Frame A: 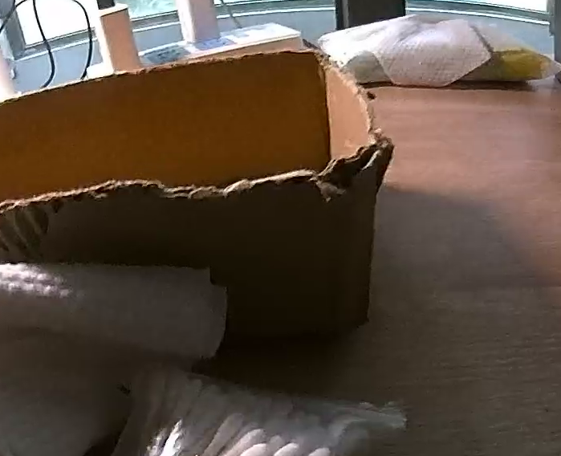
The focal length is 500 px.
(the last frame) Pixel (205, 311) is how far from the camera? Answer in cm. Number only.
13.1

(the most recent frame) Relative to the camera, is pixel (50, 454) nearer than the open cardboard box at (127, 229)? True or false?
True

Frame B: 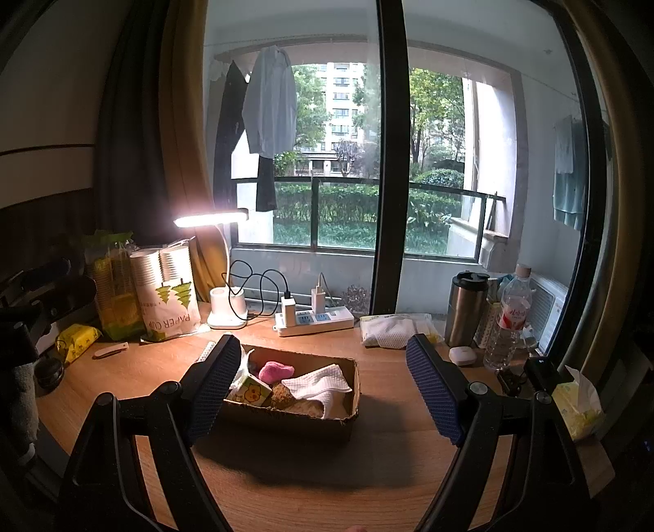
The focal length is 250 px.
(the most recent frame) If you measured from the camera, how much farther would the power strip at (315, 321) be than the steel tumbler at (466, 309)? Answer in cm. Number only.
11.7

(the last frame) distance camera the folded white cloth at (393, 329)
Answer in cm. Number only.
54.4

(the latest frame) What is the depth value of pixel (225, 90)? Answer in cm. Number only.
59.5

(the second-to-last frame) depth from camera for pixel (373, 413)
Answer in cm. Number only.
12.5

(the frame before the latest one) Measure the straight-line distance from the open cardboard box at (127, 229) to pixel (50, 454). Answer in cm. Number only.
6.4

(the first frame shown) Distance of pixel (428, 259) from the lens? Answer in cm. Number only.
20.3

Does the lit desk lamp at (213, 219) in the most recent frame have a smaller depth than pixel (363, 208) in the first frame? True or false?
False

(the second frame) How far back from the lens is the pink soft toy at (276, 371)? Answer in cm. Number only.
36.7

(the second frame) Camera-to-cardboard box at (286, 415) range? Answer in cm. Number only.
28.5

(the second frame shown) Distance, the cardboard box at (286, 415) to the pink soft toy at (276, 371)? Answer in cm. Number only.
9.1

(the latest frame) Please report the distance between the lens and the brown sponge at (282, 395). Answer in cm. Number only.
33.1

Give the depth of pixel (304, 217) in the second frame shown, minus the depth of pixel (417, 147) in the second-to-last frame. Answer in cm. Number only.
44.9

